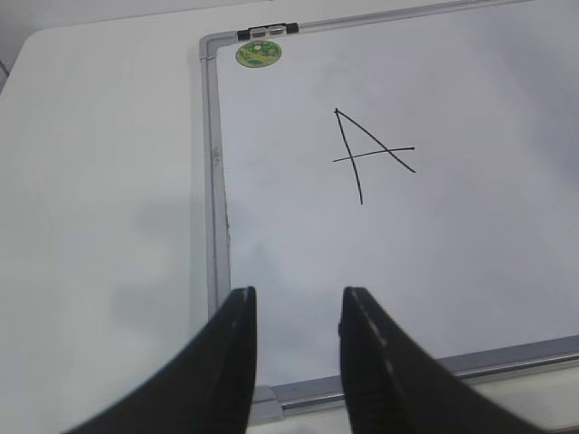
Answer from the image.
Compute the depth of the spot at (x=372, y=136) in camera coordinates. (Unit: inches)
About 18.2 inches
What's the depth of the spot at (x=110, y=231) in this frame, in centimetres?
About 39.8 centimetres
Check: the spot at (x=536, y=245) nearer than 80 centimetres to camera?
Yes
